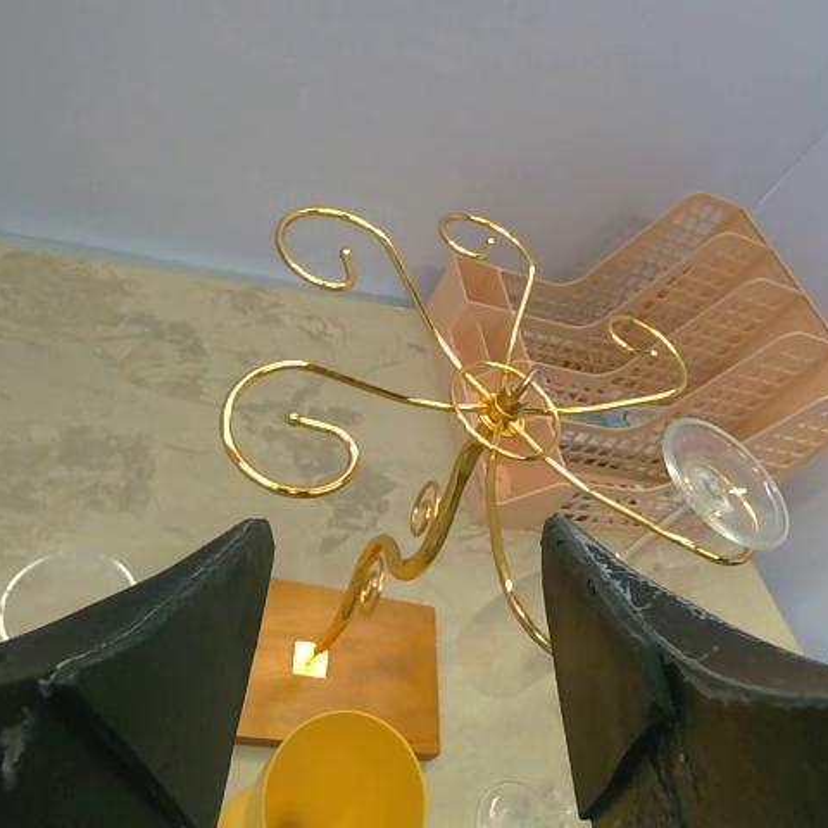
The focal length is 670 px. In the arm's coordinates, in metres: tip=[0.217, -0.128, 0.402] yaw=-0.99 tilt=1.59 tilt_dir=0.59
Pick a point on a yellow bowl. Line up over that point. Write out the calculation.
Yellow bowl: at (344, 771)
Spot straight below the gripper: below the image
Error right in the image ~ 0.075 m
Error up in the image ~ 0.026 m
Image right, in the arm's axes = (cos(yaw), sin(yaw)) = (cos(-0.99), sin(-0.99)) = (0.549, -0.836)
Image up, in the arm's axes = (-sin(yaw), cos(yaw)) = (0.836, 0.549)
Move = error right * image right + error up * image up = 0.075 * (0.549, -0.836) + 0.026 * (0.836, 0.549) = (0.063, -0.048) m
Goal = tip + move = (0.217, -0.128) + (0.063, -0.048) = (0.280, -0.176) m
Distance to move = sqrt(0.063**2 + (-0.048)**2) = 0.079 m
Already lined up (within 0.02 m)? 0.079 >= 0.02, so no
